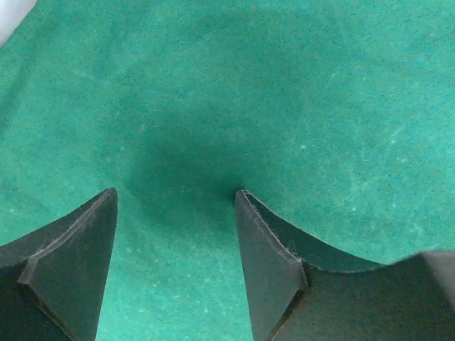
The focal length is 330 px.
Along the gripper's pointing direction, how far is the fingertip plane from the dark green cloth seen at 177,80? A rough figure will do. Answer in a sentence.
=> The axial distance from the jaws to the dark green cloth seen at 177,80 is 0.04 m.
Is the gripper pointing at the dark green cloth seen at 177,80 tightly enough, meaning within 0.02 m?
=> No
